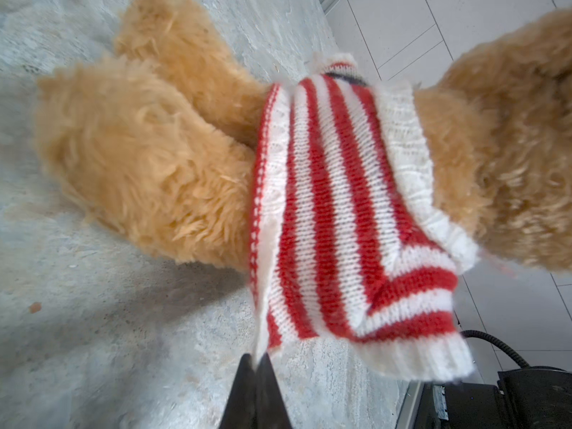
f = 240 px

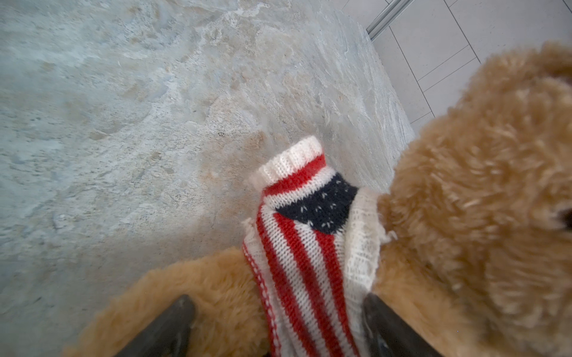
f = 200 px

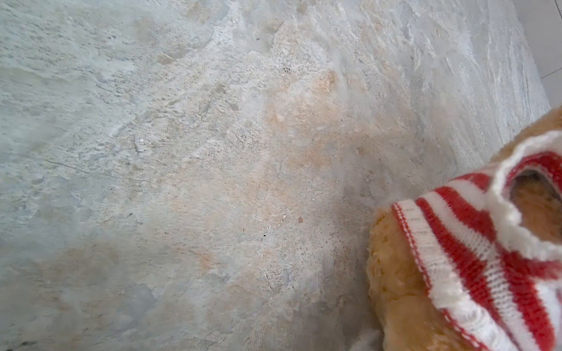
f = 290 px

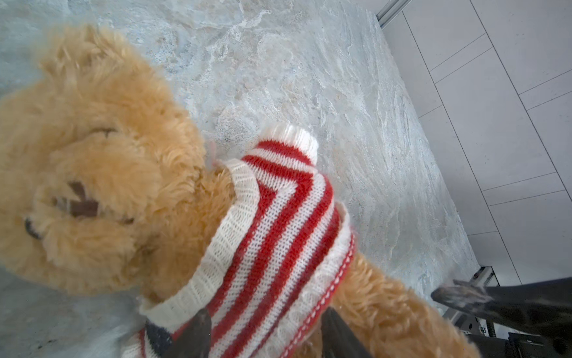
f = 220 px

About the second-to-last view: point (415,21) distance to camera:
357 millimetres
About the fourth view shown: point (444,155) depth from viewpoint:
652 millimetres
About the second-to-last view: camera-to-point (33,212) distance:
127 millimetres
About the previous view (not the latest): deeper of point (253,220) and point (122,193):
Point (253,220)
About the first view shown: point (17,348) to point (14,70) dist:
120 millimetres
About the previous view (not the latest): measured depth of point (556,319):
119 millimetres
